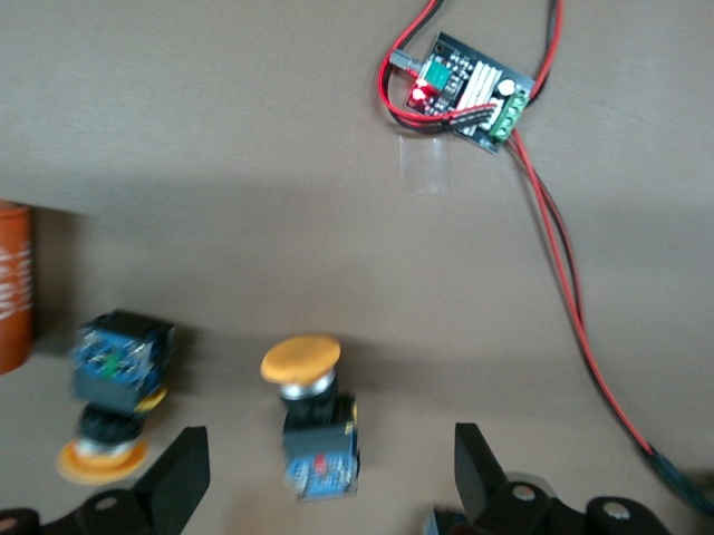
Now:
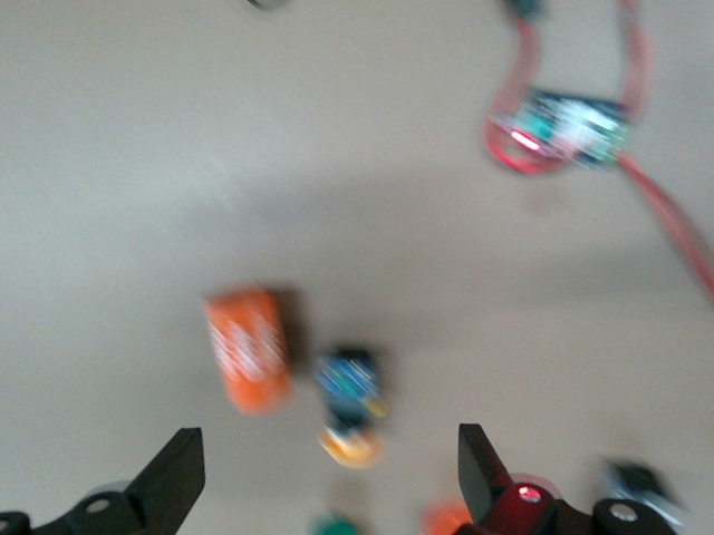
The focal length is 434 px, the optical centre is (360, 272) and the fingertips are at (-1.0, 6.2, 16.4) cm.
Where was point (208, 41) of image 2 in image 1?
out of view
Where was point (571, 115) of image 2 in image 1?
[470, 70]
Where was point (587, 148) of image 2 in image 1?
[477, 111]
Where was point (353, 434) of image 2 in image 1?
[105, 433]
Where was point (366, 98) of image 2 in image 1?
out of view
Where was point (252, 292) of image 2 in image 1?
[6, 214]
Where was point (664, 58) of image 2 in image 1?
[578, 40]
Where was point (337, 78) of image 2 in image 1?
out of view
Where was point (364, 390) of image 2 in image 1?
[133, 368]
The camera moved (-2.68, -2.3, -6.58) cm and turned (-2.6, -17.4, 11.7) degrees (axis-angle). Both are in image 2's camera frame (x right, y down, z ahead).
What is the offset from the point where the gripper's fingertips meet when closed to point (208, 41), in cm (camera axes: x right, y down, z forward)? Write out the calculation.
In image 1: out of view, so can't triangulate
Depth ≈ 27.6 cm
Right of the camera ≈ -9.8 cm
Down from the camera ≈ -14.9 cm
Offset = (right, down, depth) − fingertips = (-9.8, -14.9, 27.6) − (-1.0, 6.2, 16.4) = (-8.8, -21.1, 11.2) cm
Between the fingers? no
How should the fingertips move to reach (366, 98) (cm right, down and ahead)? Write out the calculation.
In image 1: out of view, so can't triangulate
Depth ≈ 26.4 cm
Right of the camera = (x − centre x) × depth ÷ focal length = (366 − 360) × 26.4 ÷ 434 = 0.4 cm
Down from the camera = (y − centre y) × depth ÷ focal length = (98 − 272) × 26.4 ÷ 434 = -10.6 cm
Offset = (right, down, depth) − fingertips = (0.4, -10.6, 26.4) − (-1.0, 6.2, 16.4) = (1.4, -16.8, 10.0) cm
Between the fingers? no
